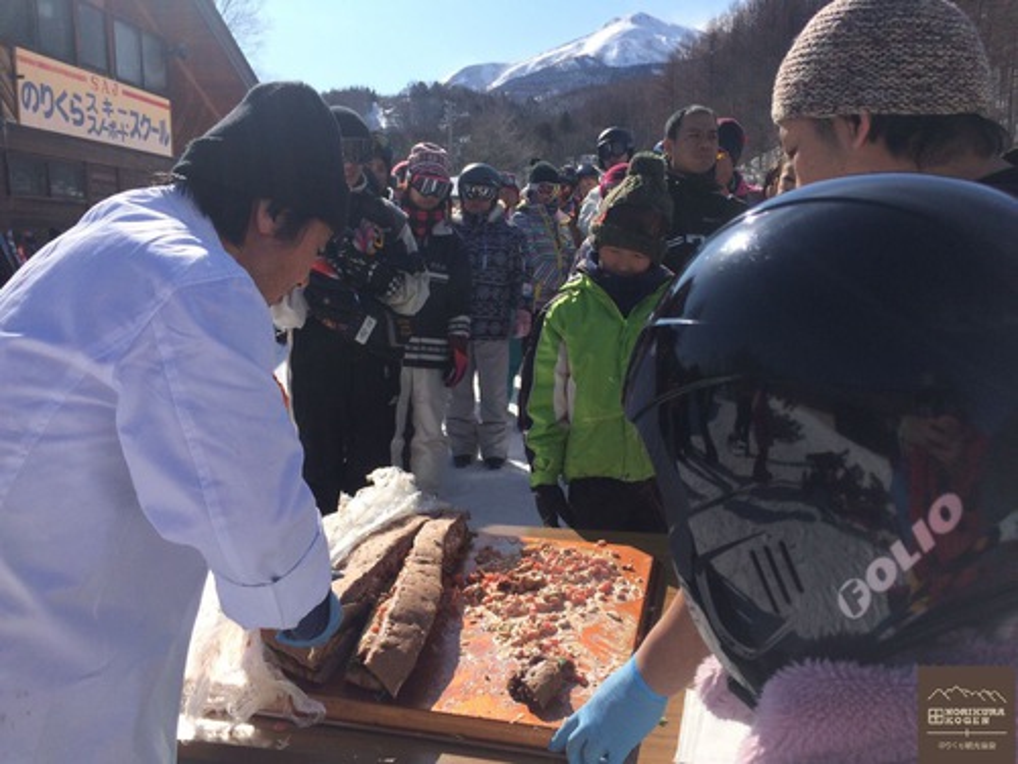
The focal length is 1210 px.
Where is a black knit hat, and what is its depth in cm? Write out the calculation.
Position in the image: (275, 151)
Edge pixels: (194, 139), (343, 174)
Apparent size = √((343 - 194)² + (174 - 139)²) = 153 px
Real size ≈ 25.2 cm
Distance from the camera = focal length · real size / apparent size = 1210 · 25.2 / 153 = 199.3 cm
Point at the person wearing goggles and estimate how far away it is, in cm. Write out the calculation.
Position in the image: (355, 331)
Edge pixels: (334, 510), (359, 115)
Apparent size = √((359 - 334)² + (510 - 115)²) = 396 px
Real size ≈ 128.3 cm
Distance from the camera = focal length · real size / apparent size = 1210 · 128.3 / 396 = 392.0 cm
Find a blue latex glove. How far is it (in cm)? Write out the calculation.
Position in the image: (314, 626)
Edge pixels: (286, 644), (341, 606)
Apparent size = √((341 - 286)² + (644 - 606)²) = 67 px
Real size ≈ 11.0 cm
Distance from the camera = focal length · real size / apparent size = 1210 · 11.0 / 67 = 198.7 cm
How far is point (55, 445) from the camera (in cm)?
174.6
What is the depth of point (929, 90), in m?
1.787
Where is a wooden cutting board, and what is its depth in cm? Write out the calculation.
Position in the image: (491, 661)
Edge pixels: (328, 722), (654, 571)
Apparent size = √((654 - 328)² + (722 - 571)²) = 359 px
Real size ≈ 62.8 cm
Distance from the camera = focal length · real size / apparent size = 1210 · 62.8 / 359 = 211.7 cm
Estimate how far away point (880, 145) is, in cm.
181.8
